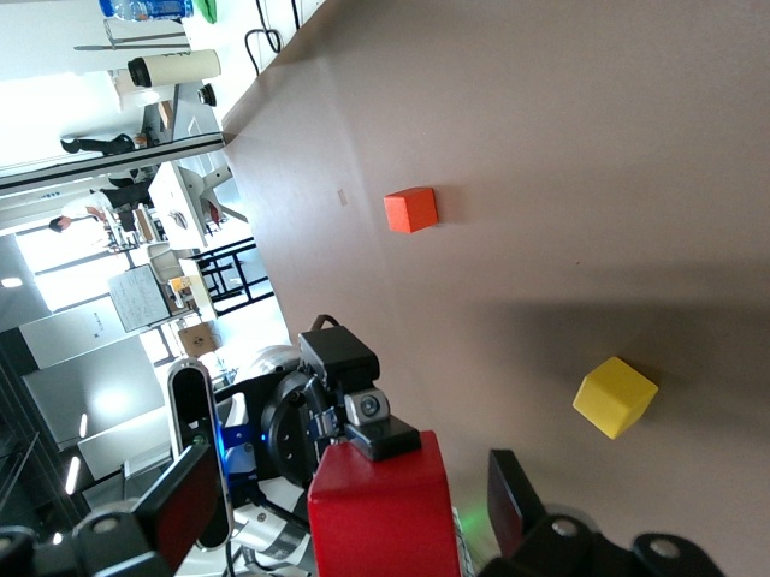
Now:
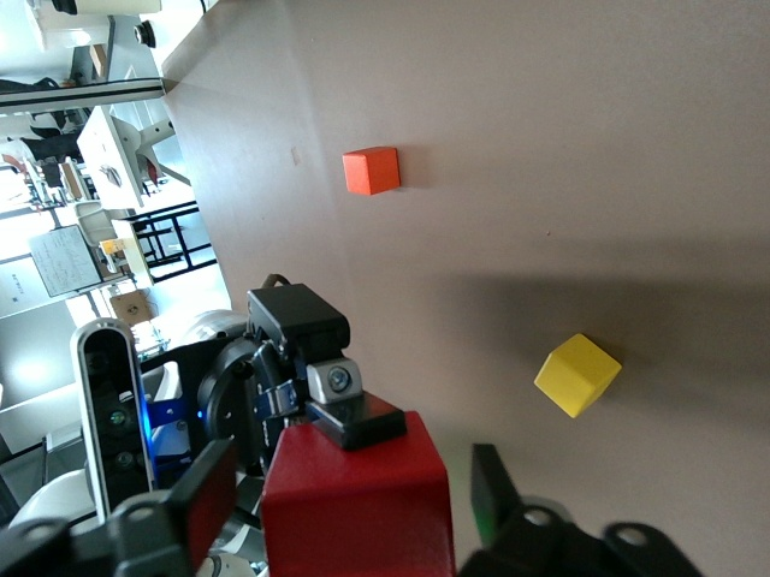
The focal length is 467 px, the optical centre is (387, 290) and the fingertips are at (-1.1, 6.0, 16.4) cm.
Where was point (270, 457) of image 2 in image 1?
[316, 470]
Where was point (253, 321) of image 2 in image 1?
[303, 358]
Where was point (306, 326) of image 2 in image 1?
[343, 363]
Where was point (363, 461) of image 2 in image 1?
[385, 469]
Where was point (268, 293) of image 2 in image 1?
[315, 336]
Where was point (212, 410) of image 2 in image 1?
[273, 433]
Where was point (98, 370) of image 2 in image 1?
[183, 402]
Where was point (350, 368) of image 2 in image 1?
[379, 396]
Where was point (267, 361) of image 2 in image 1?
[316, 391]
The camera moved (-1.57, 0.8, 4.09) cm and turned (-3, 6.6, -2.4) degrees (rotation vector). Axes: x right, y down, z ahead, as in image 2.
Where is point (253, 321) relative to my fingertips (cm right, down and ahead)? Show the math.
Same point in image 1: (303, 358)
Lens distortion: small
With the camera's turn undone = (303, 358) rotated by (3, -6.6, 2.4) degrees = (244, 330)
Shift in x = 244 - 253 = -9 px, too small to triangulate
Depth ≈ 21.2 cm
Right of the camera = (x - centre x) · depth / focal length = (253 - 387) · 21.2 / 467 = -6.1 cm
Down from the camera = (y - centre y) · depth / focal length = (321 - 290) · 21.2 / 467 = 1.4 cm
Offset = (right, down, depth) - fingertips = (-6.1, 1.4, 21.2) - (-1.1, 6.0, 16.4) = (-5.0, -4.6, 4.8) cm
Between the fingers? no
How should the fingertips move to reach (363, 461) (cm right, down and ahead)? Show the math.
Same point in image 1: (385, 469)
Lens distortion: small
With the camera's turn undone = (385, 469) rotated by (3, -6.6, 2.4) degrees = (325, 441)
Shift in x = 325 - 363 = -38 px
Pixels from centre = 325 - 387 = -62 px
Depth = (focal length · move right - pixels from centre · move ahead) / shift = (467 · (-1.57) - (-62) · 4.09) / (-38) = (-733.19 - (-253.58)) / (-38) = -479.61 / (-38) = 12.6 cm
Right of the camera = (x - centre x) · depth / focal length = (363 - 387) · 12.6 / 467 = -0.6 cm
Down from the camera = (y - centre y) · depth / focal length = (461 - 290) · 12.6 / 467 = 4.6 cm
Offset = (right, down, depth) - fingertips = (-0.6, 4.6, 12.6) - (-1.1, 6.0, 16.4) = (0.5, -1.4, -3.8) cm
Between the fingers? maybe
